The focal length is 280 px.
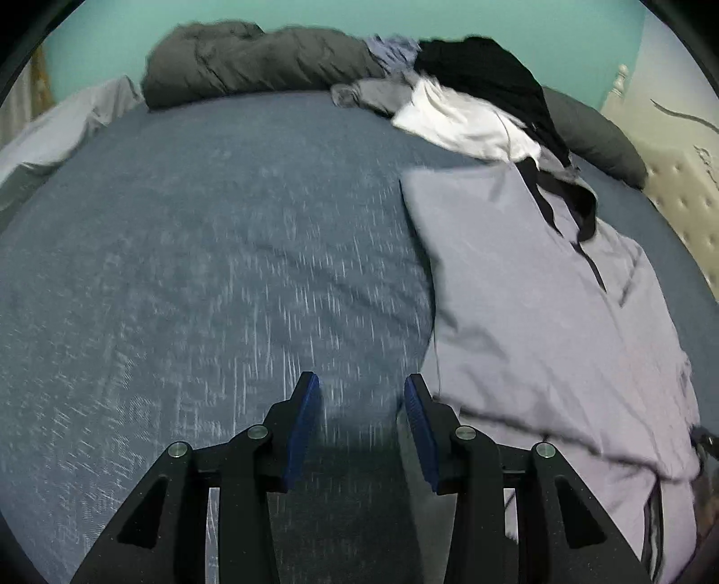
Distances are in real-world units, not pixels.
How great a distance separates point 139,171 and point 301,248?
0.317 metres

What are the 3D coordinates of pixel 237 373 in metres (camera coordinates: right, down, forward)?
(-0.070, 0.039, 0.144)

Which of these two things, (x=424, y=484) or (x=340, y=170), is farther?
(x=340, y=170)

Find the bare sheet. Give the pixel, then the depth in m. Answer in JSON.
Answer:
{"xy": [202, 270], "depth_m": 0.182}

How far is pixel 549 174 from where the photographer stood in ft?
1.090

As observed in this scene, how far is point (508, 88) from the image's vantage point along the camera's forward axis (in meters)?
0.335

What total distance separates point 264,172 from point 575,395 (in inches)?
13.76

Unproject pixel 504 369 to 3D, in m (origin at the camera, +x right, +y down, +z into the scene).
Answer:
(0.077, 0.035, 0.130)

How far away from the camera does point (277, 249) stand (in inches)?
7.93

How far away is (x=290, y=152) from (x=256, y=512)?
0.361 metres

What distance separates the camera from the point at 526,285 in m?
0.178

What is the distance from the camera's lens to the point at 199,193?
0.239 meters

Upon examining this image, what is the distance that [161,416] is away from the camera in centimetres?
11.9

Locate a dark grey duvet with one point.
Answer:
(252,59)

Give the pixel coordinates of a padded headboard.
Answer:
(683, 211)

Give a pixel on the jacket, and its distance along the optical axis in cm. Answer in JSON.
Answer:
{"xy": [539, 292], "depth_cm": 17.6}

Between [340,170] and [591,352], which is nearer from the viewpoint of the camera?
[591,352]

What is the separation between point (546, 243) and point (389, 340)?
0.658ft

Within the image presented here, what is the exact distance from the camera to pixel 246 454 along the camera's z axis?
6.5 cm

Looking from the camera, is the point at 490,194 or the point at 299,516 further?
the point at 490,194

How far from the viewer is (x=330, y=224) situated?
0.739 feet
